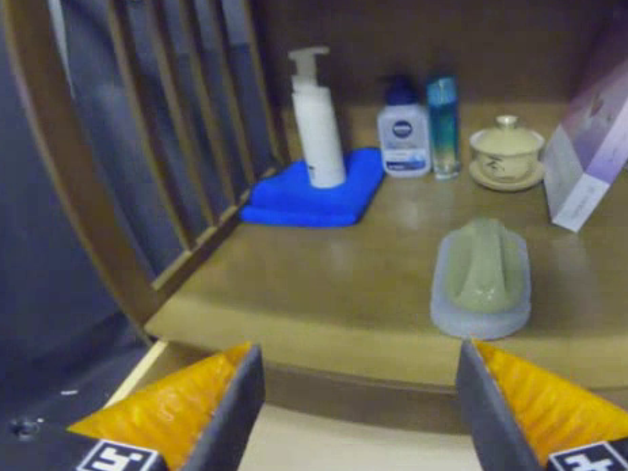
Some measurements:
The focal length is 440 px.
(1) Does the lidded cup at column 505, row 152 measure wider than 4 cm across?
Solution: Yes
(2) Give the 3D distance separating the grey oval tray at column 482, row 322 and the white pump bottle at column 314, row 120. No need to be exact. Tell me briefly.
Solution: Around 32 cm, point to point.
(3) How far back from the lens is the blue cloth at column 311, row 204? No need to be exact. Answer in a sentence.
Solution: I'd estimate 46 cm.
(4) How far apart are the lidded cup at column 505, row 152 and the blue cloth at column 311, row 204 in real space, point to point? No need to be exact. Answer in a sentence.
Solution: I get 21 cm.
